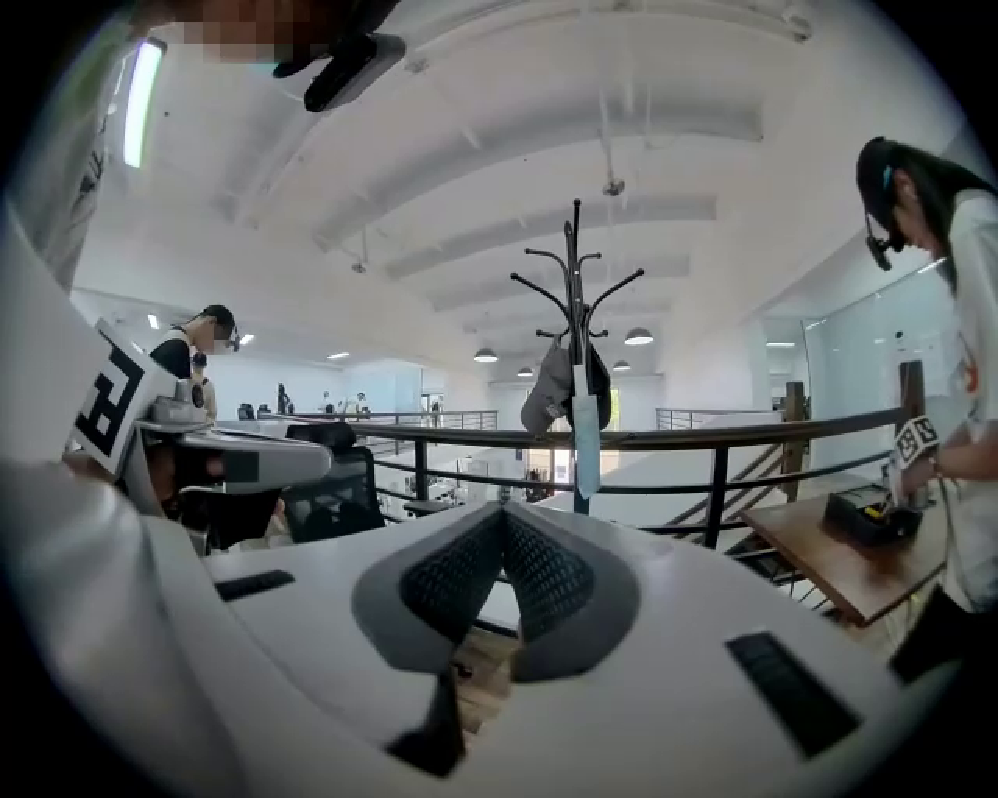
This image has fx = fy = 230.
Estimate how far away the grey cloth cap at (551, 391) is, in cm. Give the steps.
Actual span ≈ 26.3 cm
Edges: (533, 433), (568, 353)
Apparent span = √((568 − 533)² + (433 − 353)²) = 87 px
Depth = focal length × actual span ÷ apparent span = 230 × 26.3 ÷ 87 = 69.5 cm
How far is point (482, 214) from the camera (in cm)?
288.7
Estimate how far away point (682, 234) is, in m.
2.74
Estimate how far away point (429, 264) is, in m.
3.91
